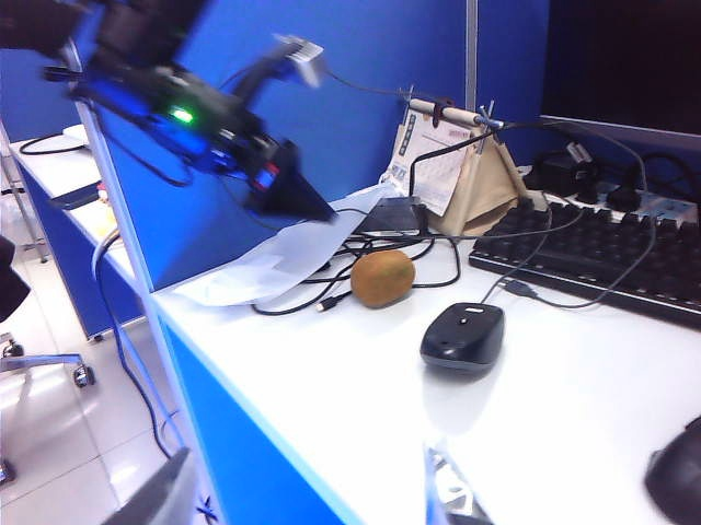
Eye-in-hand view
> Which way to the kiwi seen at (383, 276) from the tool tip, left or right?
right
> What about the black mouse seen at (461, 341), within 50 cm of the jaw tips? Write 1 for yes and 0 for no.
1
> The kiwi seen at (383, 276): how far in front of the fingers, along the direction the hand points in centimeters?
36.3 cm
